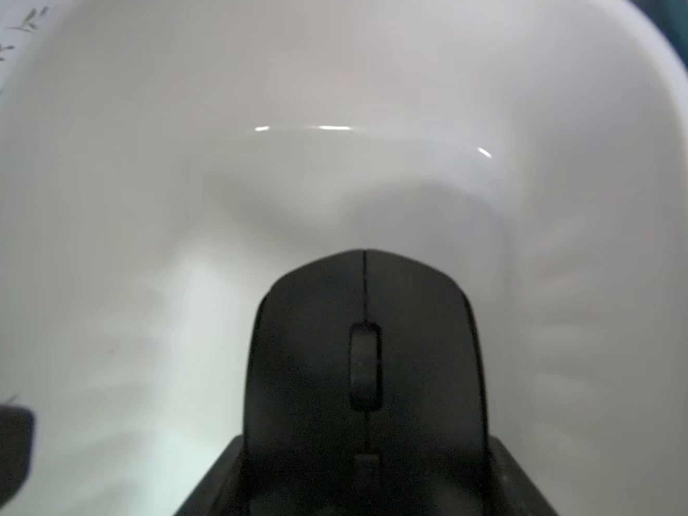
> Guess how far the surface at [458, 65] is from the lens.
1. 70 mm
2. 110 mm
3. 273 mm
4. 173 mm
2. 110 mm
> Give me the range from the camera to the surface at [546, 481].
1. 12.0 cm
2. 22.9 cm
1. 12.0 cm
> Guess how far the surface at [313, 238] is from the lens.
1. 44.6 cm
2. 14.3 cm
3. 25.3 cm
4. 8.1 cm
2. 14.3 cm
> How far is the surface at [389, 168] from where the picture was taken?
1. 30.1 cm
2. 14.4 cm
2. 14.4 cm
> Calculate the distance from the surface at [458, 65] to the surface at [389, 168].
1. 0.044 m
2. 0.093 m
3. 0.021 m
1. 0.044 m
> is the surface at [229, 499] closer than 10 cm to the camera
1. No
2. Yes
2. Yes
